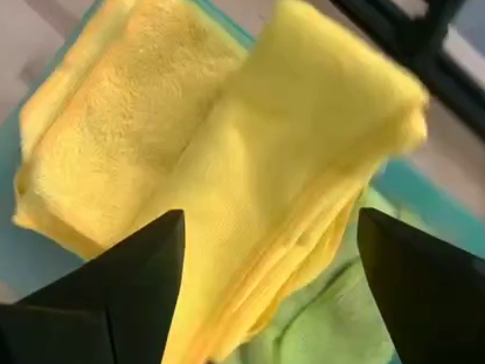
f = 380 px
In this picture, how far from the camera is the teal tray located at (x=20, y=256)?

roughly 10.6 inches

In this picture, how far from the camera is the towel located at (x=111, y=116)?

roughly 8.1 inches

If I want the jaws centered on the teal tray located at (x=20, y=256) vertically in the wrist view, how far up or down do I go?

down 4.1 inches

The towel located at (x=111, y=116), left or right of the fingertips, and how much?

left 3.1 inches

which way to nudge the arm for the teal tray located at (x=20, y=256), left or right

left

